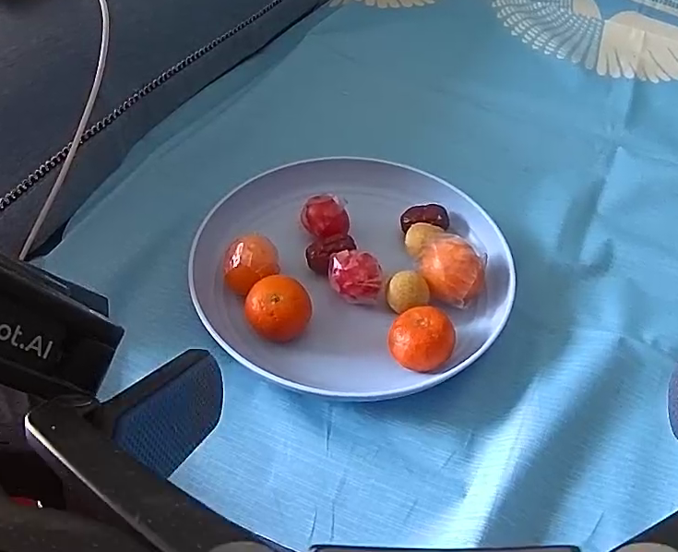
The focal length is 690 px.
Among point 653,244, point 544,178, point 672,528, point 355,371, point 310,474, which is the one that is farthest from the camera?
point 544,178

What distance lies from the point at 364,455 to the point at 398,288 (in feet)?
0.34

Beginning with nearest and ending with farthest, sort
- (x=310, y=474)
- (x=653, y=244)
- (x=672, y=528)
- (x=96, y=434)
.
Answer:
(x=672, y=528), (x=96, y=434), (x=310, y=474), (x=653, y=244)

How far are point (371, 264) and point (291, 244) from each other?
6.4cm

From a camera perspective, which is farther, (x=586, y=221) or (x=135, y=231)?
(x=586, y=221)

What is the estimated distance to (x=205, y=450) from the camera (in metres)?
0.36

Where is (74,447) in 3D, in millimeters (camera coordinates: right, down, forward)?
(-35, 23, 84)

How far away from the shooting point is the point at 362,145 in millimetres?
532

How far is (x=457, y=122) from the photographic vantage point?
55.8 centimetres

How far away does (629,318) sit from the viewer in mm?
414

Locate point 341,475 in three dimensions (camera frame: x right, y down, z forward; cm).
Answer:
(-0.1, 10.4, 35.0)

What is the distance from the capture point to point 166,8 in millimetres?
504

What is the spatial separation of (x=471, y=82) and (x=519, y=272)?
233 millimetres

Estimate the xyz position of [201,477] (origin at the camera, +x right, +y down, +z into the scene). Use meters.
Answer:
(-0.075, 0.108, 0.355)

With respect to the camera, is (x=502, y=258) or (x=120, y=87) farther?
(x=120, y=87)

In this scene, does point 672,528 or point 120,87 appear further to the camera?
point 120,87

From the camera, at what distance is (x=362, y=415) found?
14.66 inches

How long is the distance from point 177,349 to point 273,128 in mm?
212

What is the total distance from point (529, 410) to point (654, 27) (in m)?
0.51

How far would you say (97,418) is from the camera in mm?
98

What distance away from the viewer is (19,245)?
41.7 cm

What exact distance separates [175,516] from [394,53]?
610 mm

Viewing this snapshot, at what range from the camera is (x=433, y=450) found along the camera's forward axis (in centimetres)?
35.8
